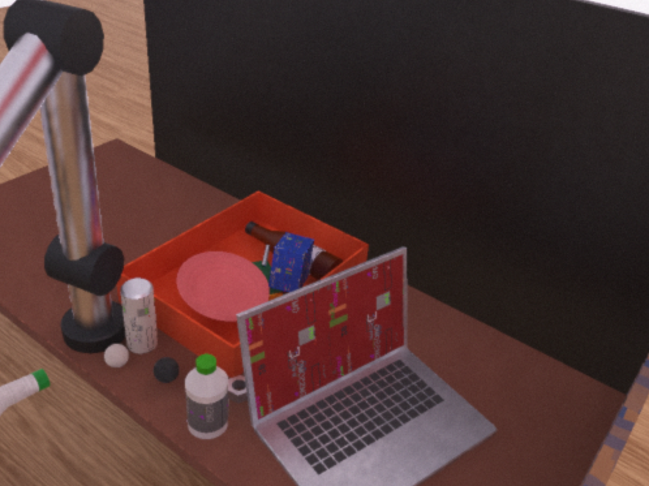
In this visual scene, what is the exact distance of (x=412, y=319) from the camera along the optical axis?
4.170ft

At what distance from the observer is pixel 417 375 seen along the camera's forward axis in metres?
1.13

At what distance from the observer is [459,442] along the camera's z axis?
3.367 ft

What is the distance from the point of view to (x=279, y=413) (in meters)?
1.04

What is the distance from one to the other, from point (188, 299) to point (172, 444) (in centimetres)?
26.8

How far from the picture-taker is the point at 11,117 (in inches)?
31.45

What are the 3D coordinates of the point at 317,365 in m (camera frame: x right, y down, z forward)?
(-0.012, 0.200, 1.060)

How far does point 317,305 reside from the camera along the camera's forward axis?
1.02m

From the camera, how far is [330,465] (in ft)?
3.18

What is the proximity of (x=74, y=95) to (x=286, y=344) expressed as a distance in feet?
1.55

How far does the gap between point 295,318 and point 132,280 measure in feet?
0.97

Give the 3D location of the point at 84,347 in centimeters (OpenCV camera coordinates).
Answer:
(-41.4, 18.0, 111.0)

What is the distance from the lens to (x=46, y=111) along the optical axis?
0.90 m

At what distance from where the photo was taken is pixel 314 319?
1.02m

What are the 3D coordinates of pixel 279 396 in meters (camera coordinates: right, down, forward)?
(-0.071, 0.244, 1.029)
